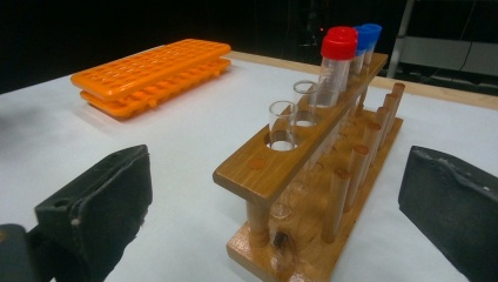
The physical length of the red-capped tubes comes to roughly 0.057 metres.
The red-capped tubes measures 0.018 metres across.
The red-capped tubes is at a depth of 0.154 metres.
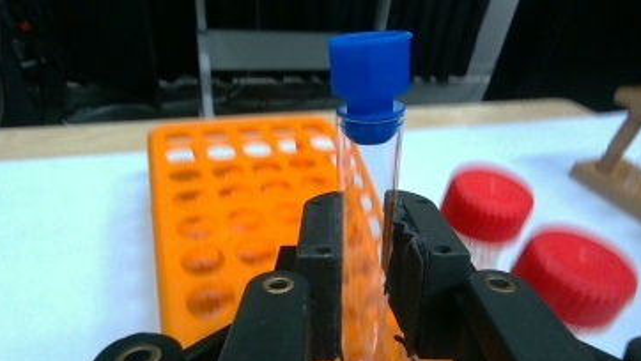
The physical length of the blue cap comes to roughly 0.018 metres.
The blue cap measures 0.013 metres across.
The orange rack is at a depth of 0.194 metres.
